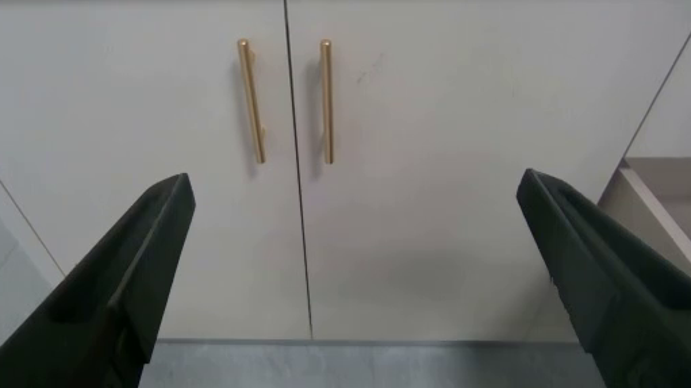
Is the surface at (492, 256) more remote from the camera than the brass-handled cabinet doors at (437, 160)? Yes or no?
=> Yes.
